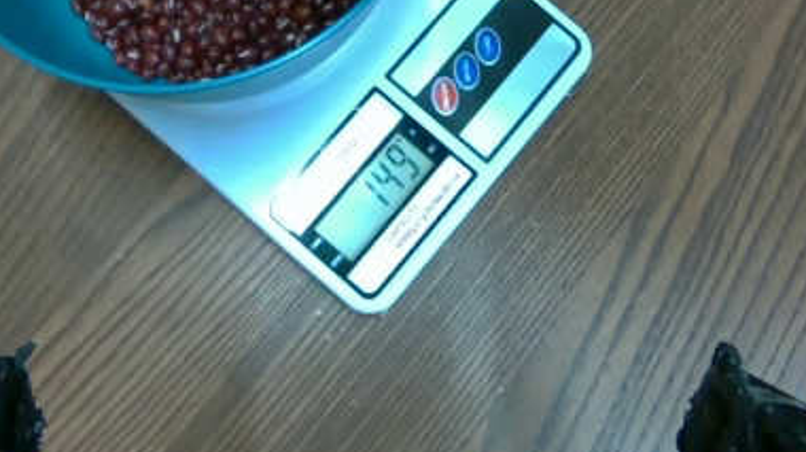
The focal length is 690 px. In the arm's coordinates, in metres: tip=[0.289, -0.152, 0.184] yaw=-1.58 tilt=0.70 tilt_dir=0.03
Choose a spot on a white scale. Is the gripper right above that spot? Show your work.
White scale: at (249, 136)
Where the gripper would land: (383, 352)
Offset right in the image ~ -0.055 m
Offset up in the image ~ 0.084 m
Image right, in the arm's axes = (cos(yaw), sin(yaw)) = (cos(-1.58), sin(-1.58)) = (-0.009, -1.000)
Image up, in the arm's axes = (-sin(yaw), cos(yaw)) = (1.000, -0.009)
Move = offset right * image right + offset up * image up = -0.055 * (-0.009, -1.000) + 0.084 * (1.000, -0.009) = (0.084, 0.054) m
Target = tip + move = (0.289, -0.152) + (0.084, 0.054) = (0.373, -0.098) m
Distance to move = sqrt(0.084**2 + 0.054**2) = 0.100 m
Lined up (within 0.02 m)? 0.100 >= 0.02, so no
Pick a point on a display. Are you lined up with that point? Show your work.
Display: at (389, 179)
Where the gripper would land: (383, 352)
Offset right in the image ~ 0.001 m
Offset up in the image ~ 0.069 m
Image right, in the arm's axes = (cos(yaw), sin(yaw)) = (cos(-1.58), sin(-1.58)) = (-0.009, -1.000)
Image up, in the arm's axes = (-sin(yaw), cos(yaw)) = (1.000, -0.009)
Move = offset right * image right + offset up * image up = 0.001 * (-0.009, -1.000) + 0.069 * (1.000, -0.009) = (0.069, -0.002) m
Target = tip + move = (0.289, -0.152) + (0.069, -0.002) = (0.358, -0.154) m
Distance to move = sqrt(0.069**2 + (-0.002)**2) = 0.069 m
Lined up (within 0.02 m)? 0.069 >= 0.02, so no
